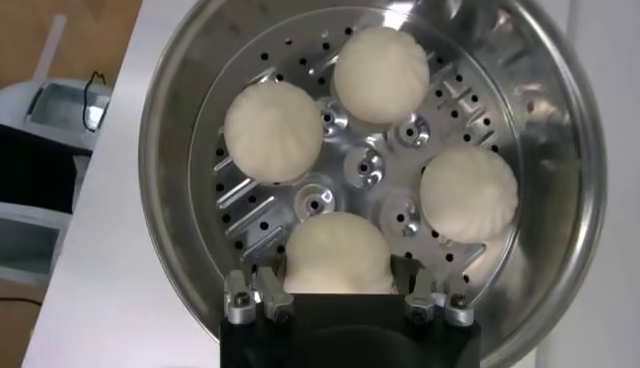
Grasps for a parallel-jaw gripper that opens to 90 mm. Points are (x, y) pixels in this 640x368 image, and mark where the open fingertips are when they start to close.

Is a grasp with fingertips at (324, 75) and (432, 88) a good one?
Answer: Yes

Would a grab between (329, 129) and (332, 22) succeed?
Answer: No

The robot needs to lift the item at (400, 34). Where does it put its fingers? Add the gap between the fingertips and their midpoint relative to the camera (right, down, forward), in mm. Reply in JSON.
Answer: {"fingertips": [[330, 52], [427, 108]], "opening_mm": 90, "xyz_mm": [45, -86, 267]}

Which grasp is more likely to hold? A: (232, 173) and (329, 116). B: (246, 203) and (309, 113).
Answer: A

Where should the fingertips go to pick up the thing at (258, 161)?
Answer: [[223, 155], [329, 120]]

